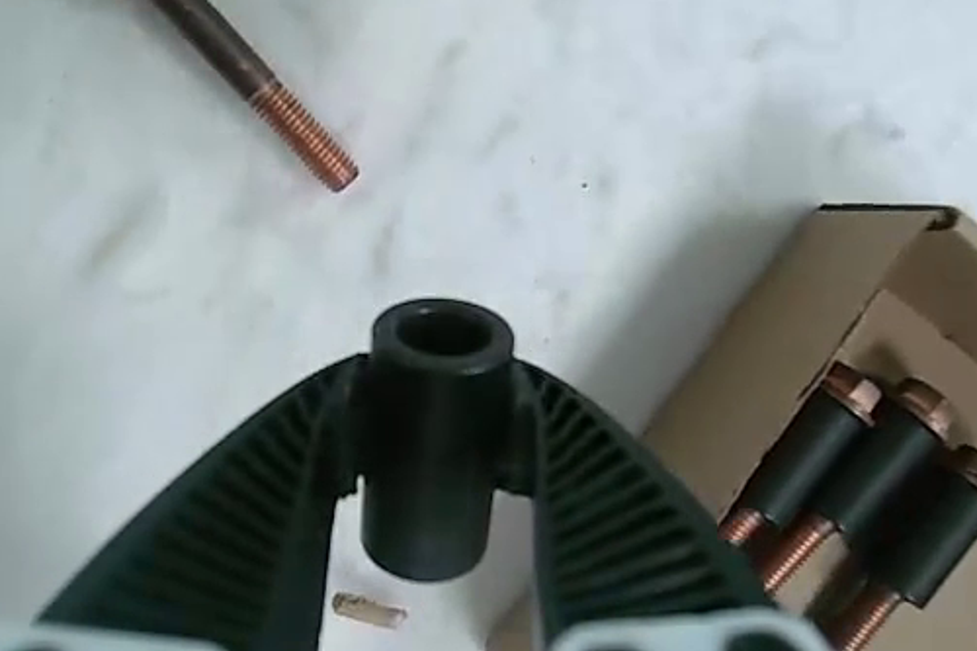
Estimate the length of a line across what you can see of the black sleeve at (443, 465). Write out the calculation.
Physical size ≈ 4.2 cm
Opposite edges: (443, 300), (443, 579)
Apparent size = 579 − 300 = 279 px
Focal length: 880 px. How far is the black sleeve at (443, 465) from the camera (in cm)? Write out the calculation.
Distance from the camera = focal length × physical size ÷ apparent size = 880 × 4.2 ÷ 279 = 13.2 cm
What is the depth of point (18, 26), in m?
0.197
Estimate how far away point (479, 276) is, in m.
0.223
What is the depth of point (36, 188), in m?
0.202
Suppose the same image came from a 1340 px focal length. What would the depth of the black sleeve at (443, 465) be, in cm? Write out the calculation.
Distance from the camera = focal length × physical size ÷ apparent size = 1340 × 4.2 ÷ 279 = 20.2 cm
